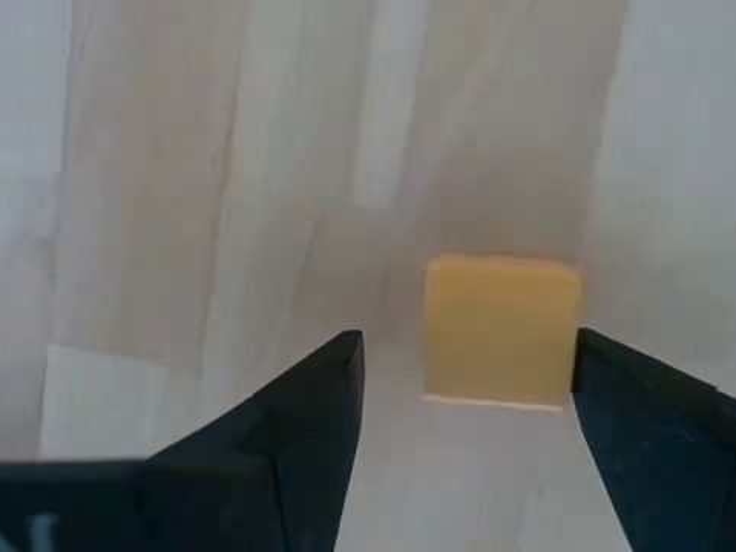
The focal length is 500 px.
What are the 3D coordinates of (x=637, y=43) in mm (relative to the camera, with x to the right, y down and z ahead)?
(65, -56, 114)

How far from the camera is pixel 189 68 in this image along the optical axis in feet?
0.441

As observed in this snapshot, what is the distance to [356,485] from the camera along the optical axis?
0.451 ft

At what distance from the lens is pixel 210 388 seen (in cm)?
14.2

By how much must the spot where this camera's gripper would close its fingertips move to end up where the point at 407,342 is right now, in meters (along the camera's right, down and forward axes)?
(-0.011, -0.001, 0.024)

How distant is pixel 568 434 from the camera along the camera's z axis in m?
0.126

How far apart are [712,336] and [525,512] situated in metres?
0.067

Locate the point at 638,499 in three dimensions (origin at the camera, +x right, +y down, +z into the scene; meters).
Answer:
(0.042, 0.035, 0.073)

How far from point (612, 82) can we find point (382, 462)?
0.114 m

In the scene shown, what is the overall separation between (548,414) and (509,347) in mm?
39

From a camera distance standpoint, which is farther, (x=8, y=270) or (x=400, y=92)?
(x=8, y=270)

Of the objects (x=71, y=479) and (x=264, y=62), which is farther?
(x=264, y=62)

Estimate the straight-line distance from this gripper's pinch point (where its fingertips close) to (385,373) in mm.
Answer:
31

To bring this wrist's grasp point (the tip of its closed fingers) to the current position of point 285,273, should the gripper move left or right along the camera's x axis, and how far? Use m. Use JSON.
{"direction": "left", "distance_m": 0.043}

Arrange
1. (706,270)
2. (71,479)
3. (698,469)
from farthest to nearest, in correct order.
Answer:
(706,270)
(698,469)
(71,479)

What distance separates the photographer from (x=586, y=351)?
9.5cm

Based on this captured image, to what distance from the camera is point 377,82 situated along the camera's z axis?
0.413 ft

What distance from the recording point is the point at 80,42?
139 mm

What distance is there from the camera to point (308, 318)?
0.135m

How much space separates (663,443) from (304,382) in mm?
54

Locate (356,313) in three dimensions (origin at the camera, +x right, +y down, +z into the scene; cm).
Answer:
(-0.3, 1.0, 13.3)

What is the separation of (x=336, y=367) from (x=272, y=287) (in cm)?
5.4

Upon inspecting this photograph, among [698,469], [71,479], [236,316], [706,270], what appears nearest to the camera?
[71,479]

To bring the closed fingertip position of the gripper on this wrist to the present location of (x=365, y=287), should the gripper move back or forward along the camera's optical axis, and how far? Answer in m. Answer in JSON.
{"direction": "forward", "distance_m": 0.024}

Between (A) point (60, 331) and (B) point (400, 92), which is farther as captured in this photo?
(A) point (60, 331)

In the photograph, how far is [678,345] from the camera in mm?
119

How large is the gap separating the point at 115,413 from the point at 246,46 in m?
0.107
